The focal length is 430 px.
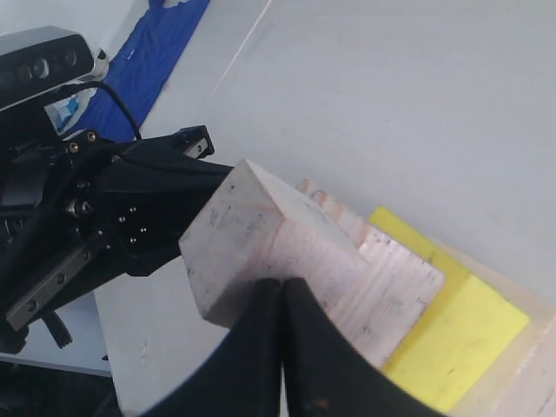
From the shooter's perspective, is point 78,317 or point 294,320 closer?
point 294,320

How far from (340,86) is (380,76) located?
2.23 inches

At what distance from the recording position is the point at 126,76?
1.363 meters

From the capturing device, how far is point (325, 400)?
0.209 ft

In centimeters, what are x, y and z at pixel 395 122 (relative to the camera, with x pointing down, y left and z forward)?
(-6.9, -11.9, 42.6)

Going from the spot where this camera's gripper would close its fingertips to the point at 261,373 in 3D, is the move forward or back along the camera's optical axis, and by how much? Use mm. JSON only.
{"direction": "back", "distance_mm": 47}

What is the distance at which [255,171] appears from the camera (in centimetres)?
14.0

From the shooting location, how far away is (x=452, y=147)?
0.367 m

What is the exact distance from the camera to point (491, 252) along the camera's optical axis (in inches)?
12.01

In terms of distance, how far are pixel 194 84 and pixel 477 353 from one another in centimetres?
79.7

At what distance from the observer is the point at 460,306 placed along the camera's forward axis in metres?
0.166

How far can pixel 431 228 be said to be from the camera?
0.346 metres

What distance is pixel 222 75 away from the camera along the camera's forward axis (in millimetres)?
794

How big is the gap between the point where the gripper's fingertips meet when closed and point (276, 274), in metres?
0.011

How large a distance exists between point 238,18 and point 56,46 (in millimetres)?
712

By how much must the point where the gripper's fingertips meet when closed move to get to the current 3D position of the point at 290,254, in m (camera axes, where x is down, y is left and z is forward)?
(-0.016, -0.003, 0.000)

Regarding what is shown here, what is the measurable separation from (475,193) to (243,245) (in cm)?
26.7

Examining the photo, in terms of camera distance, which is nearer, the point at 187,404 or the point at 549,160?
the point at 187,404

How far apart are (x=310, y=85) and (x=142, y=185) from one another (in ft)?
1.390

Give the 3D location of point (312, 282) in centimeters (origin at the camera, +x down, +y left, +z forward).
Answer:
(2.7, -1.1, 12.7)

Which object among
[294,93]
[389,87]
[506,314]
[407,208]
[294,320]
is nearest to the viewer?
[294,320]

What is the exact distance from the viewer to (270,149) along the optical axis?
56.8 cm

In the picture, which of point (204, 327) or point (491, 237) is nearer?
point (491, 237)

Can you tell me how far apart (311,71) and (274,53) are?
0.429ft

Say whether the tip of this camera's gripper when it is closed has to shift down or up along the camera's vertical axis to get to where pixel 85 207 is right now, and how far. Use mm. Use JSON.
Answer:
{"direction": "up", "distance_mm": 27}

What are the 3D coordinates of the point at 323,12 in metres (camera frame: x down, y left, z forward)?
(-0.261, -0.069, 0.627)

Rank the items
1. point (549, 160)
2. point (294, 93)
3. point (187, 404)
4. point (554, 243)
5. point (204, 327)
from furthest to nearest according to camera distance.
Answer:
point (294, 93) > point (204, 327) > point (549, 160) > point (554, 243) > point (187, 404)
